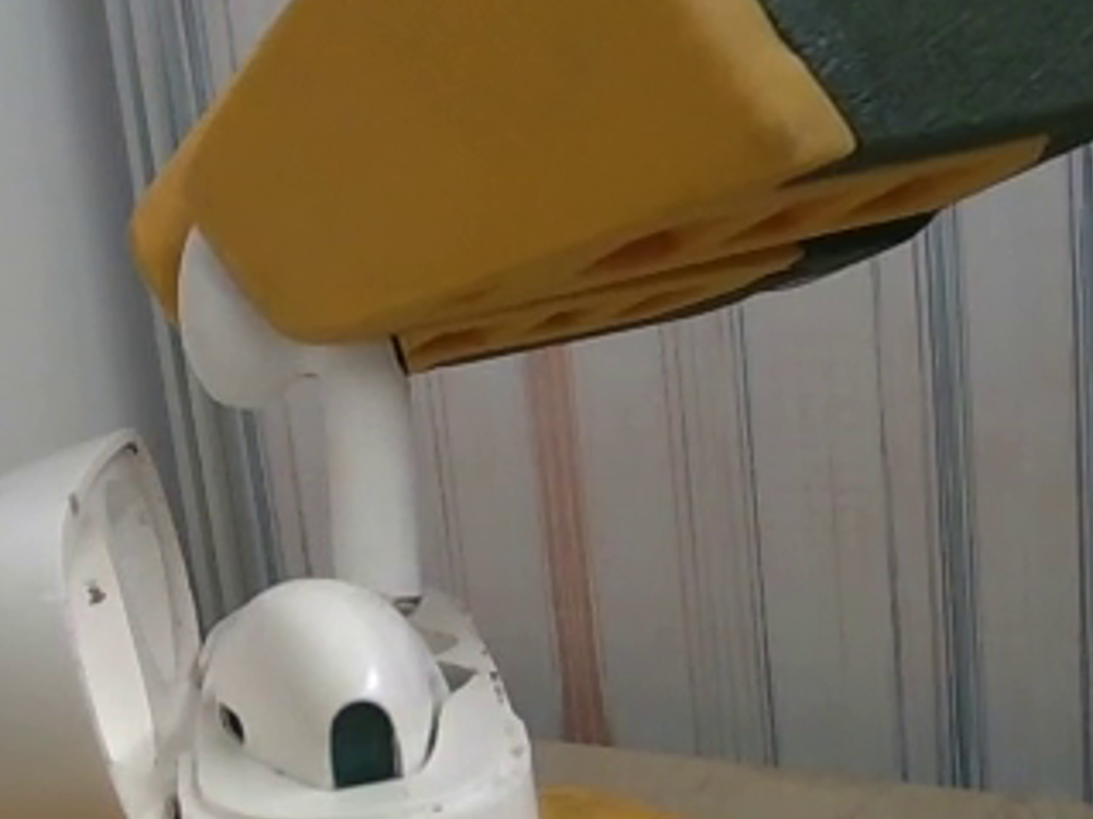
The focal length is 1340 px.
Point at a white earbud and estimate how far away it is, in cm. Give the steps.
Location: (323, 683)
Opposite edges: (293, 775), (355, 587)
Apparent size = sqrt((355 - 293)^2 + (775 - 587)^2) = 198 px
Physical size: about 1.1 cm
Distance = focal length * physical size / apparent size = 1340 * 1.1 / 198 = 7.4 cm
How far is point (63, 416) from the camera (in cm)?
91.3
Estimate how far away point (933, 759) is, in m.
0.756
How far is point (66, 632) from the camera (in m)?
0.070
